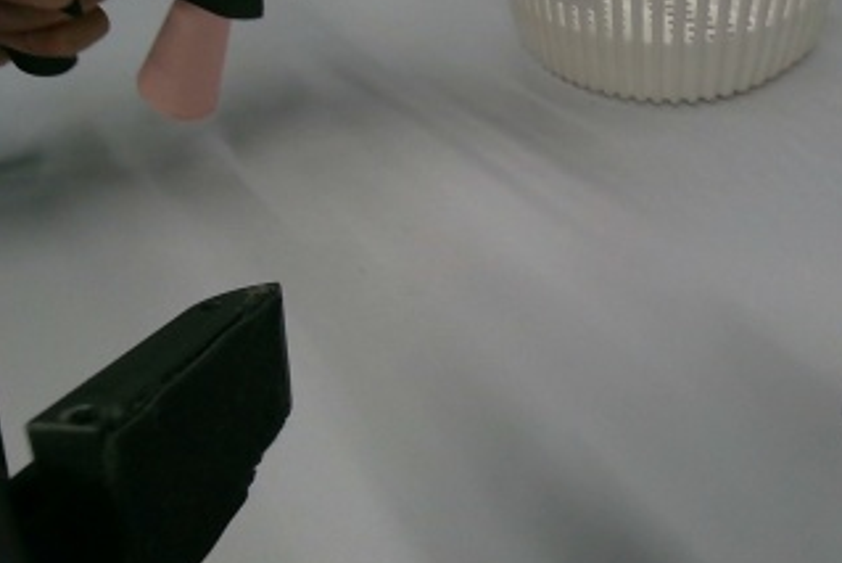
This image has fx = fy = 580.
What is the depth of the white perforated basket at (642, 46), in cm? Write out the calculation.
Physical size ~ 12.9 cm
Opposite edges: (518, 22), (822, 22)
Size in pixels = 822 - 518 = 304 px
Depth = focal length * physical size / size in pixels = 580 * 12.9 / 304 = 24.6 cm
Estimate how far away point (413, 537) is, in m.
0.154
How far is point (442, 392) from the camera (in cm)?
18.0
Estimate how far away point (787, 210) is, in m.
0.199
